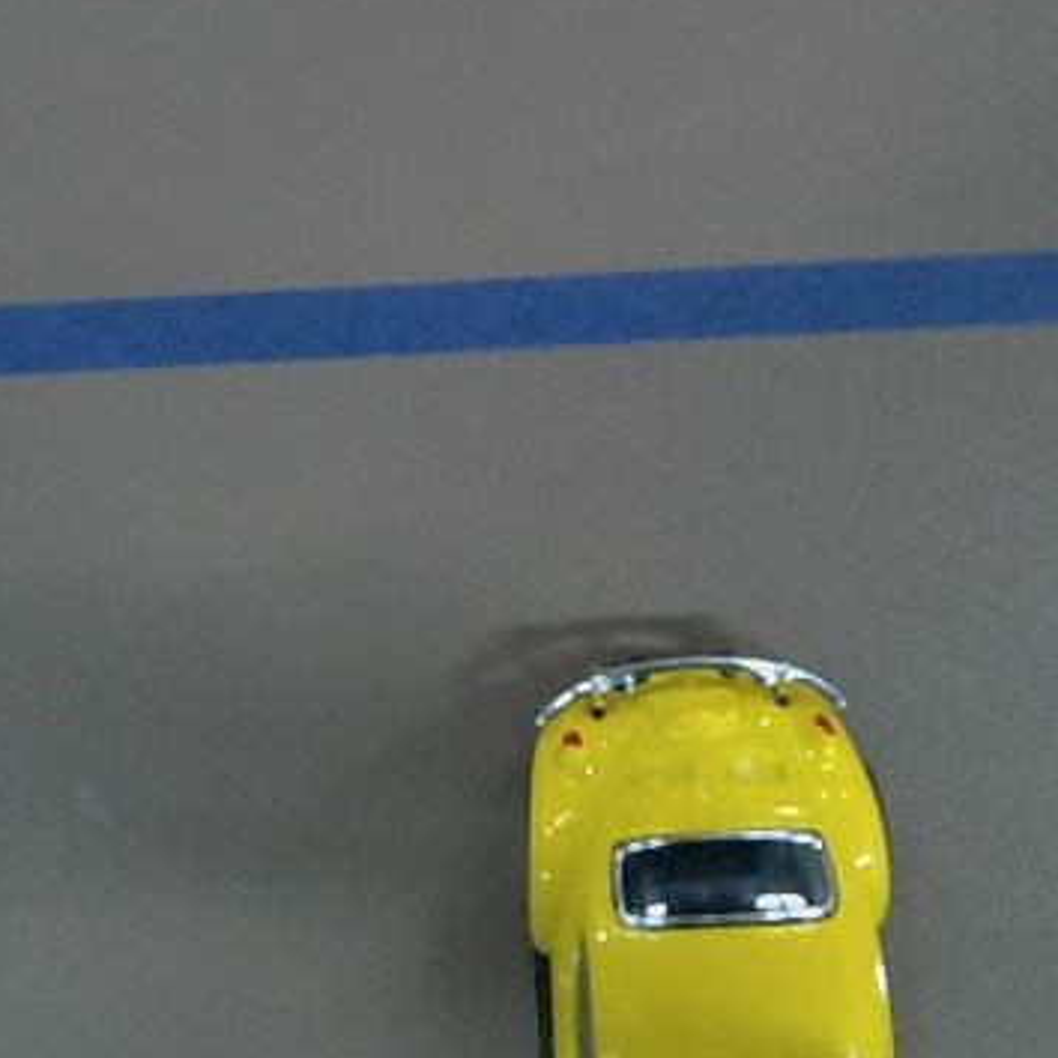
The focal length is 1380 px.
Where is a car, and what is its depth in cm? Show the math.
Pixel: (706, 814)
Opposite edges: (533, 935), (880, 927)
Apparent size = sqrt((880 - 533)**2 + (935 - 927)**2) = 347 px
Actual size ~ 4.3 cm
Depth = focal length * actual size / apparent size = 1380 * 4.3 / 347 = 17.1 cm
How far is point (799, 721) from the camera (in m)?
0.178
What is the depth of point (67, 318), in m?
0.197
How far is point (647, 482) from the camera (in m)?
0.195
